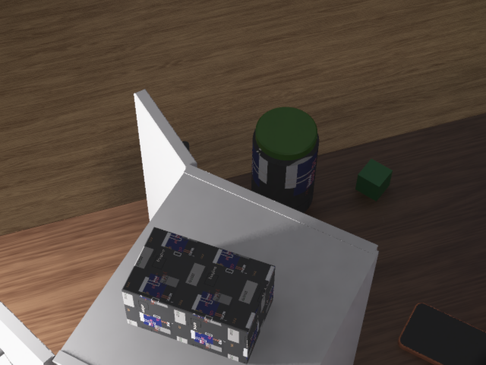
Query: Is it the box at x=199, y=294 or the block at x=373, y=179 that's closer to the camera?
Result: box
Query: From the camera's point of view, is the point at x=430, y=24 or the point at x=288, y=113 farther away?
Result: point at x=430, y=24
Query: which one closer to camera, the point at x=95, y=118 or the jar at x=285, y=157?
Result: jar at x=285, y=157
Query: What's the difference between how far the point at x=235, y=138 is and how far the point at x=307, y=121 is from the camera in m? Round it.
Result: 1.4
